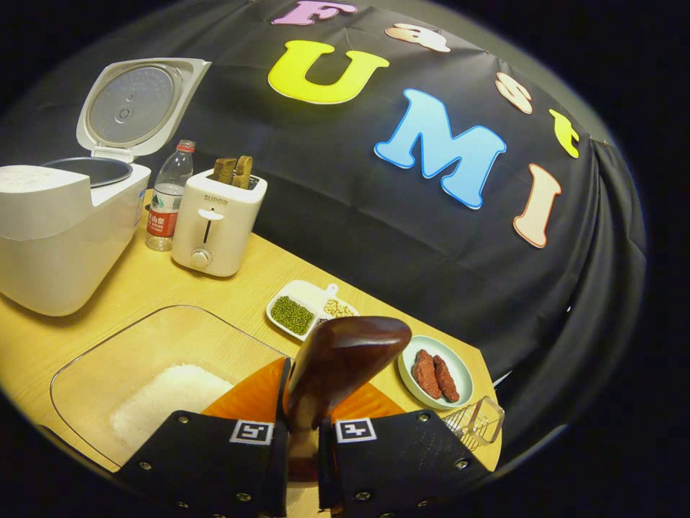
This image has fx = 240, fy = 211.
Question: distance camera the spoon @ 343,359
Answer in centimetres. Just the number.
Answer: 6.0

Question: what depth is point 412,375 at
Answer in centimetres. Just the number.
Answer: 33.9

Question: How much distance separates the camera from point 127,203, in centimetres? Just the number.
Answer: 19.9

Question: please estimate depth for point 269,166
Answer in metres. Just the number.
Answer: 0.556

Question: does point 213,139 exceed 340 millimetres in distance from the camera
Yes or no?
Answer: Yes

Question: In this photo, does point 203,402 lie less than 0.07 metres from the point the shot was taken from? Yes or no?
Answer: No

